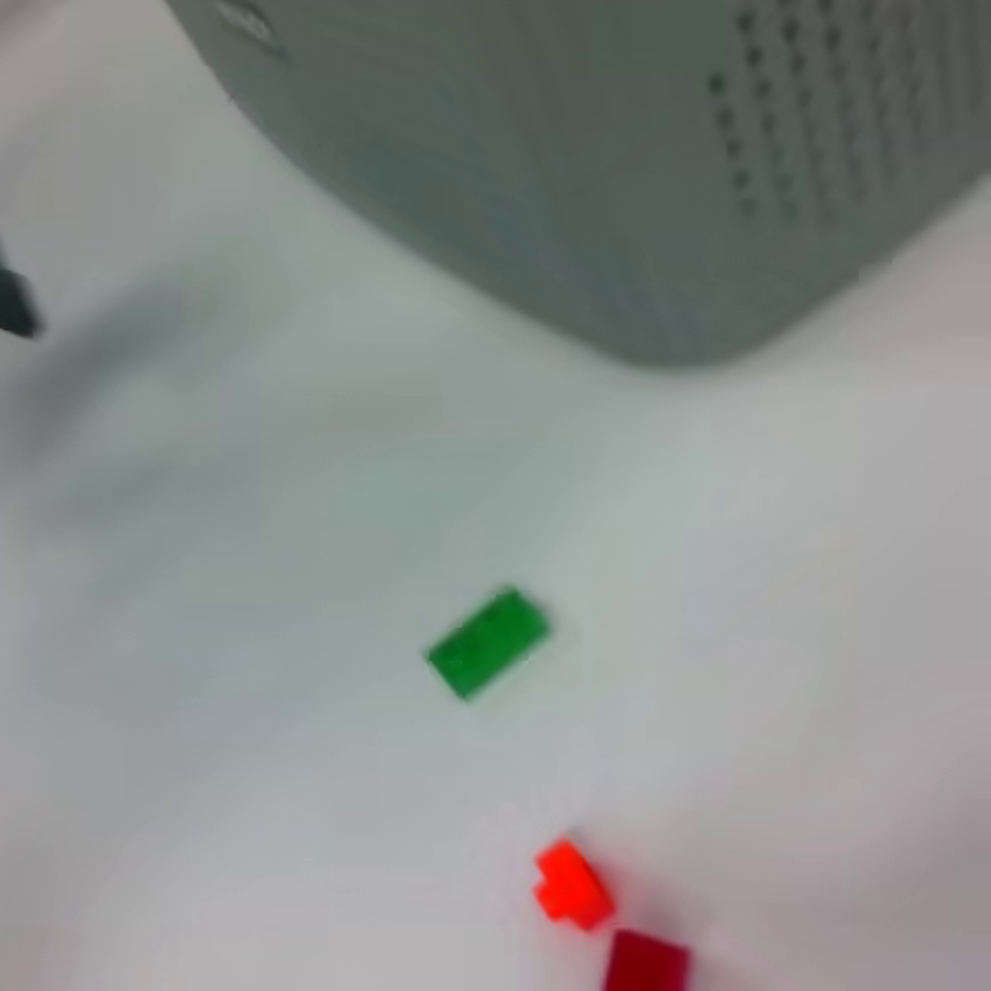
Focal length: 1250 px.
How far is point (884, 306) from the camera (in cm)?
35.8
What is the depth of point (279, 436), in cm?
44.5
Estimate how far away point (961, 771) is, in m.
0.286
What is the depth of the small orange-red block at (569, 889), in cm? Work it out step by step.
Physical span ≈ 1.7 cm
Edge pixels: (542, 910), (596, 869)
Apparent span = √((596 − 542)² + (910 − 869)²) = 68 px
Depth = focal length × physical span ÷ apparent span = 1250 × 1.7 ÷ 68 = 31.2 cm
